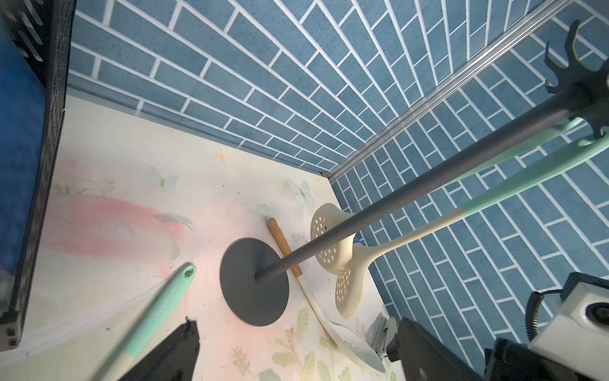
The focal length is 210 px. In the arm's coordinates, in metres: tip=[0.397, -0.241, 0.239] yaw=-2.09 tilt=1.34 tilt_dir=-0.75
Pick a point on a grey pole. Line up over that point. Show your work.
Grey pole: pixel (453, 165)
Spot straight below the gripper: below the picture
Gap right in the picture ≈ 0.126 m
Gap up in the picture ≈ 0.141 m
Picture right, in the arm's axes = (cos(yaw), sin(yaw)) = (cos(-2.09), sin(-2.09)) = (-0.496, -0.868)
Picture up, in the arm's axes = (-sin(yaw), cos(yaw)) = (0.868, -0.496)
Move = gap right × picture right + gap up × picture up = 0.126 × (-0.496, -0.868) + 0.141 × (0.868, -0.496) = (0.060, -0.179) m
Goal = tip + move = (0.397, -0.241) + (0.060, -0.179) = (0.457, -0.420) m
Length of the move = √(0.060² + (-0.179)²) = 0.189 m
Lined up to begin with (within 0.02 m)? 0.189 ≥ 0.02, so no
